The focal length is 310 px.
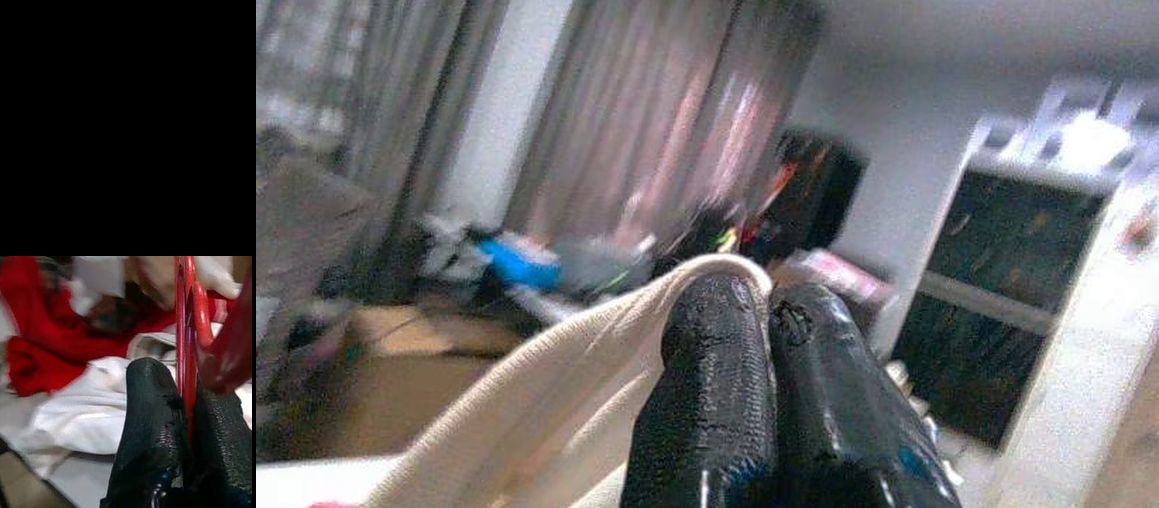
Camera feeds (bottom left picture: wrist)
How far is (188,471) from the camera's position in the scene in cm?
6.2

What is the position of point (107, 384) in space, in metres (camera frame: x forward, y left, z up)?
(0.279, 0.016, -0.002)

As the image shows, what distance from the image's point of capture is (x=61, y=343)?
36.5 cm

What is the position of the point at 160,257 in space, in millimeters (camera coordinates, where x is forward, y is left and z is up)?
(282, -32, 116)

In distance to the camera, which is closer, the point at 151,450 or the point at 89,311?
the point at 151,450

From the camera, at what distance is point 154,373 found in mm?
77

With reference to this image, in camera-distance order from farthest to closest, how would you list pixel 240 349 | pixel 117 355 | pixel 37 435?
pixel 117 355 > pixel 37 435 > pixel 240 349

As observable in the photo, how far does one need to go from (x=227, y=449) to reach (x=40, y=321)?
1.134ft

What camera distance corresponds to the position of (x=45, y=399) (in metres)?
0.38

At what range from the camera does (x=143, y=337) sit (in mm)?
315

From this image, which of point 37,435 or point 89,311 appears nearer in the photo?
point 37,435

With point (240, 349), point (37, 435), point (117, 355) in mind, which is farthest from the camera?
point (117, 355)

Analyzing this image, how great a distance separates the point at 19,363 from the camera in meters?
0.39

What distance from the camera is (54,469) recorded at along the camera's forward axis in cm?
29.5

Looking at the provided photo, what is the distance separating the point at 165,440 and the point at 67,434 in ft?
0.69

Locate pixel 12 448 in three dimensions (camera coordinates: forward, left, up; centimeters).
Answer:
(32.3, 10.9, -6.4)

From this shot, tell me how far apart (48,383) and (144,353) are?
124 mm

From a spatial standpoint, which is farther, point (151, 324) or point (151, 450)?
point (151, 324)

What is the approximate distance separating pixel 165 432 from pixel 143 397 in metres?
0.01

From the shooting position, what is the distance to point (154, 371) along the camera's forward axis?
7.8cm

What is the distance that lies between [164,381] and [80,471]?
0.769 feet

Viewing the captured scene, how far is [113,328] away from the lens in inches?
14.36
